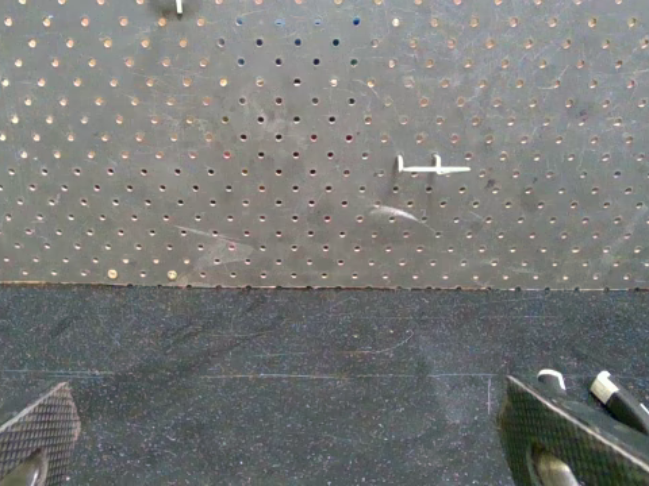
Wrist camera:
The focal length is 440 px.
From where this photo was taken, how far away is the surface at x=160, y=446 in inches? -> 9.5
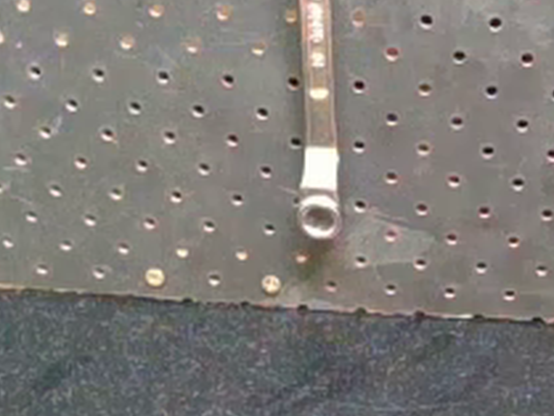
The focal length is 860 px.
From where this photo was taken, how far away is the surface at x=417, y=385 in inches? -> 13.2
